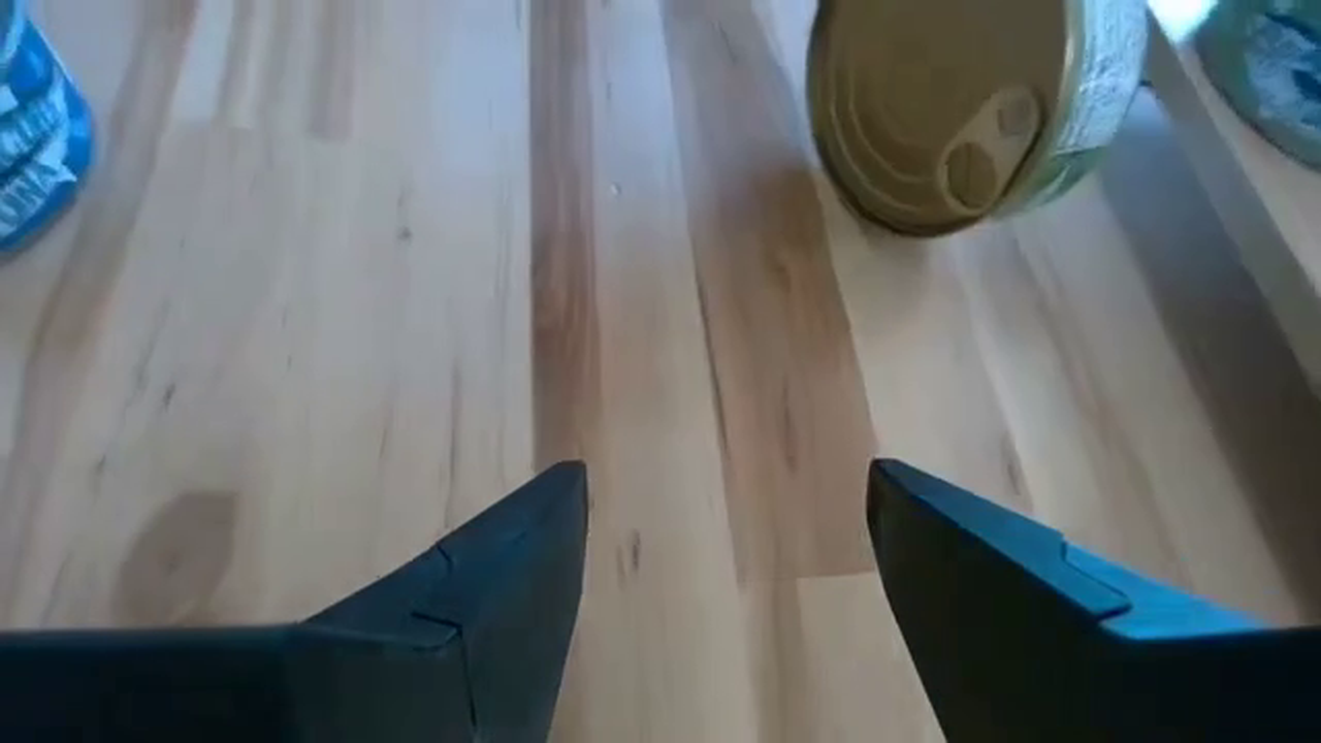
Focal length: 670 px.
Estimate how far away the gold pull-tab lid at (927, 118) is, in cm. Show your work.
Actual span ≈ 8.3 cm
Endpoints: (810, 118), (1123, 118)
Span in pixels = 1123 − 810 = 313 px
Distance = focal length × actual span ÷ span in pixels = 670 × 8.3 ÷ 313 = 17.8 cm
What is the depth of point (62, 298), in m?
0.14
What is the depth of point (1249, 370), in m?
0.23
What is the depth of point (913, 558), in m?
0.09
